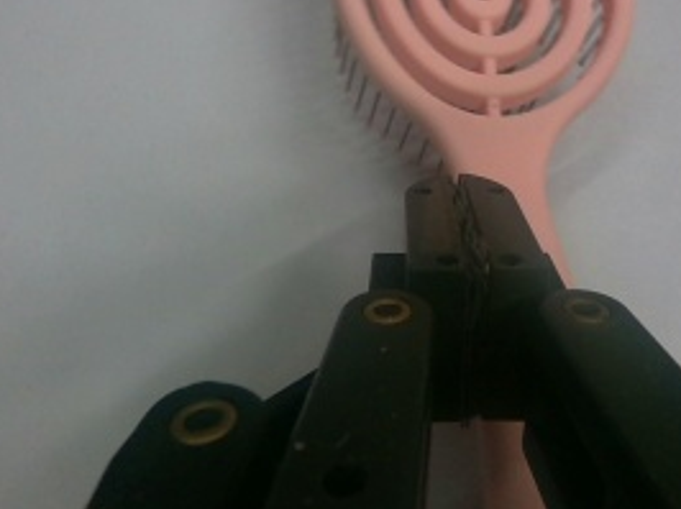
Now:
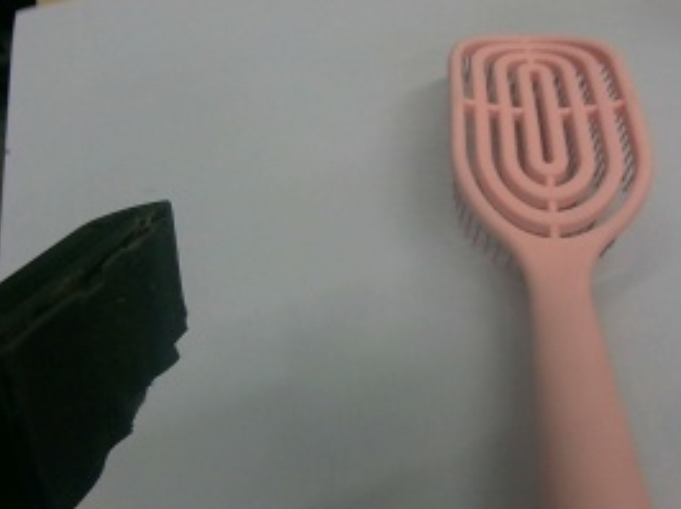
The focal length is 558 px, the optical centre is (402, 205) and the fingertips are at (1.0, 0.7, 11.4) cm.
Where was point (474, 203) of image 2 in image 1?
[371, 57]
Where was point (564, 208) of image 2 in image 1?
[507, 70]
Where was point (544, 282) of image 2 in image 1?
[478, 176]
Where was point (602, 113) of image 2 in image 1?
out of view
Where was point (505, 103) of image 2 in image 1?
out of view
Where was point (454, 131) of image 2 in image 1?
out of view
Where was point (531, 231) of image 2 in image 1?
[458, 104]
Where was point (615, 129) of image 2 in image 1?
out of view
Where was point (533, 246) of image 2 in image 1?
[462, 126]
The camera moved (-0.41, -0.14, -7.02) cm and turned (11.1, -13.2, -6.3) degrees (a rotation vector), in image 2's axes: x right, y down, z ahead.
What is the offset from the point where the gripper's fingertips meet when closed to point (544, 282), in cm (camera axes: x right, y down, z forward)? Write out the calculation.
Match in image 1: (478, 176)
Lens distortion: small
With the camera's turn undone = (478, 176) rotated by (-11.1, 13.2, 6.3) degrees = (614, 303)
Shift in x = 614 - 544 = 70 px
Pixels from centre = 614 - 402 = 212 px
Depth = (focal length * move right - pixels from centre * move ahead) / shift = (558 * (-0.41) - 212 * (-7.02)) / 70 = (-228.78 - (-1488.24)) / 70 = 1259.46 / 70 = 18.0 cm
Right of the camera = (x - centre x) * depth / focal length = (544 - 402) * 18.0 / 558 = 4.6 cm
Down from the camera = (y - centre y) * depth / focal length = (282 - 205) * 18.0 / 558 = 2.5 cm
From the fingertips = (right, down, depth) - fingertips = (4.6, 2.5, 18.0) - (1.0, 0.7, 11.4) = (3.6, 1.8, 6.6) cm
Between the fingers? no
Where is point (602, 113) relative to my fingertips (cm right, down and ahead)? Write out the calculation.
Match in image 1: out of view, so can't triangulate
Estimated depth: about 20.7 cm
Right of the camera = (x - centre x) * depth / focal length = (602 - 402) * 20.7 / 558 = 7.4 cm
Down from the camera = (y - centre y) * depth / focal length = (113 - 205) * 20.7 / 558 = -3.4 cm
From the fingertips = (right, down, depth) - fingertips = (7.4, -3.4, 20.7) - (1.0, 0.7, 11.4) = (6.4, -4.1, 9.3) cm
Between the fingers? no
